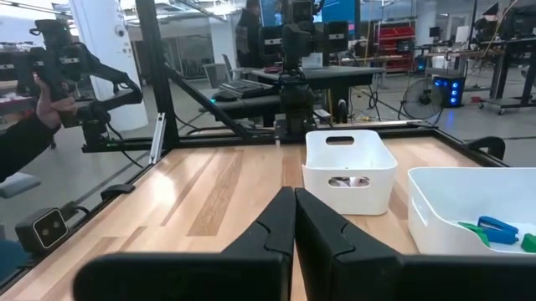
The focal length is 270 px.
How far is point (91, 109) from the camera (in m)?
0.771
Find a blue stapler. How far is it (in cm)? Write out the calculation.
Pixel: (501, 232)
Endpoints: (493, 241), (501, 221)
Size in the image = sqrt((501 - 493)^2 + (241 - 221)^2) = 22 px
Physical size ≈ 2.7 cm
Distance from the camera = focal length * physical size / size in the image = 270 * 2.7 / 22 = 33.1 cm
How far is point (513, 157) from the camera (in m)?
2.565
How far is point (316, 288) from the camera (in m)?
0.073
